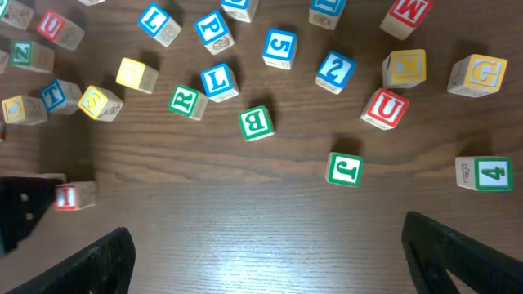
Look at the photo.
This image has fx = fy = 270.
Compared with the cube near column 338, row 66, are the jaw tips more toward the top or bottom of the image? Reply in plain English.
The jaw tips are closer to the bottom edge than the cube near column 338, row 66.
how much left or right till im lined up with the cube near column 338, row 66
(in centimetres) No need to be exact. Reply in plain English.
To line the gripper up with the cube near column 338, row 66, it needs to move 8 cm to the right.
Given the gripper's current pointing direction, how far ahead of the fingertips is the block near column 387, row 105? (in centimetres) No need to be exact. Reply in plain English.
Looking down the gripper's axis, the fingertips are behind the block near column 387, row 105 by 18 cm.
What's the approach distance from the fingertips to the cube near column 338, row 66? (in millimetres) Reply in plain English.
The fingertips would come level with the cube near column 338, row 66 after a forward move of 199 mm.
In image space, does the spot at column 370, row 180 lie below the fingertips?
No.
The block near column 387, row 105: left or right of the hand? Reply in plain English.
To center on the block near column 387, row 105, the arm must translate right.
